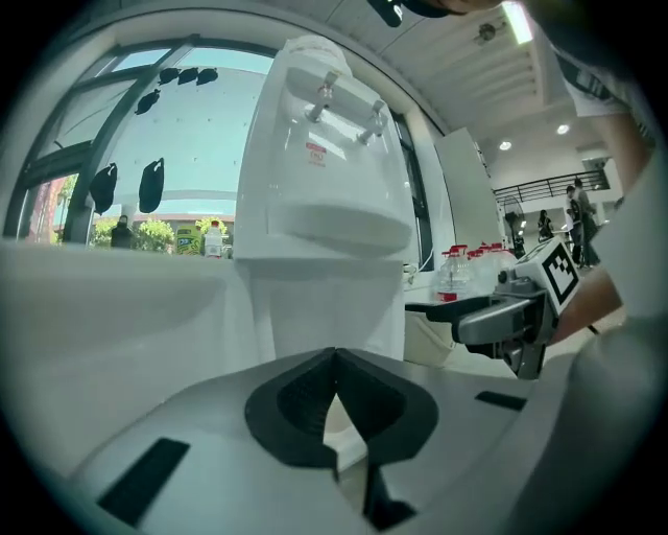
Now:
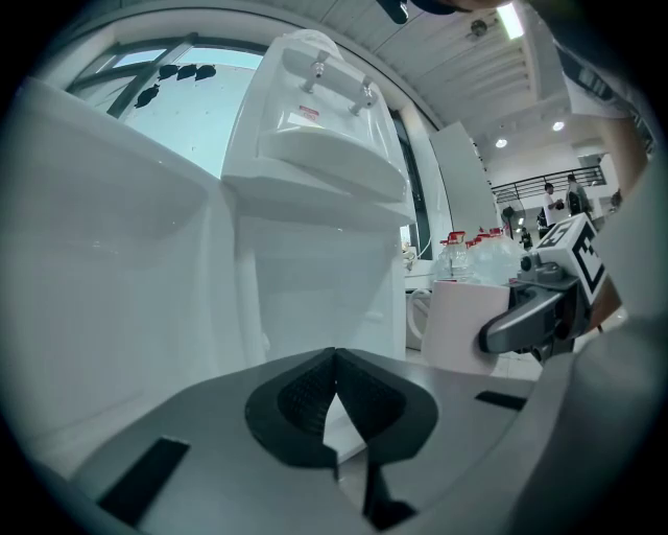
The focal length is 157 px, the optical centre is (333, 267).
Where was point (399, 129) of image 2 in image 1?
[403, 134]
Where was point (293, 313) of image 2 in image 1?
[300, 339]
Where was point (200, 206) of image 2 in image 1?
[222, 294]
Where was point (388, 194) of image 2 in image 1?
[393, 245]
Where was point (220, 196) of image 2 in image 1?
[237, 277]
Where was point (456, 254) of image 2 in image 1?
[457, 267]
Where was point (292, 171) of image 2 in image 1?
[303, 246]
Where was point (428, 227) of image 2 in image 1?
[430, 236]
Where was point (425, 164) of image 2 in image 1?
[429, 171]
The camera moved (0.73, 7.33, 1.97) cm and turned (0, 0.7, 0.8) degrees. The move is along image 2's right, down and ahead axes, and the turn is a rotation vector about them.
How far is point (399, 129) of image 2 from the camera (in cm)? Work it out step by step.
Match in image 1: (403, 134)
Lens distortion: too large to triangulate
Depth ≈ 168.0 cm
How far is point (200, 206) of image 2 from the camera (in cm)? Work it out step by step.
Match in image 1: (222, 294)
Lens distortion: too large to triangulate
Depth ≈ 9.8 cm
